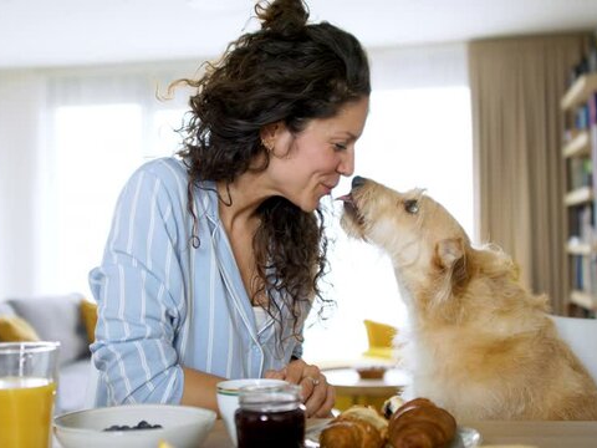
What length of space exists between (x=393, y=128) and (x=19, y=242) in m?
3.50

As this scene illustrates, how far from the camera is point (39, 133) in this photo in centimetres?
773

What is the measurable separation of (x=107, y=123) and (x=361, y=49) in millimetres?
6230

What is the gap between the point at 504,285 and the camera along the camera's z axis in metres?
1.96

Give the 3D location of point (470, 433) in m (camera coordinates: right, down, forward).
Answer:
(0.21, 0.26, 1.06)

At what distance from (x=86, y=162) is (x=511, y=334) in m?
6.34

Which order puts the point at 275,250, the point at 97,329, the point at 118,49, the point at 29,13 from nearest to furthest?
the point at 97,329 < the point at 275,250 < the point at 29,13 < the point at 118,49

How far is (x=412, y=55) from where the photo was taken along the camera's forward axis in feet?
23.5

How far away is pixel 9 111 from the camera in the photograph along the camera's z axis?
778 centimetres

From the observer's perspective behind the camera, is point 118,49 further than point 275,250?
Yes

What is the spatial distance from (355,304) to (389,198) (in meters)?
5.18

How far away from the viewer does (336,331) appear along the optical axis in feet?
24.0

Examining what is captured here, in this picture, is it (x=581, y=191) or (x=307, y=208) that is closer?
(x=307, y=208)

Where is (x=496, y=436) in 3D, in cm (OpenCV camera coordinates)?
(27, 29, 118)

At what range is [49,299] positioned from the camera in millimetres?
6148

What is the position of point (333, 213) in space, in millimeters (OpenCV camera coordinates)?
(87, -26, 2129)

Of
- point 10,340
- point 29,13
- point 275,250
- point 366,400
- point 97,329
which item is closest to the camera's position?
point 97,329

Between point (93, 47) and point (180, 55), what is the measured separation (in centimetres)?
76

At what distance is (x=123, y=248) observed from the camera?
4.94 ft

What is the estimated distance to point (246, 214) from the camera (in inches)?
71.7

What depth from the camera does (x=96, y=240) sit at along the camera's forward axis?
303 inches

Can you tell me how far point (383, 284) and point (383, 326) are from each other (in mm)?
1570
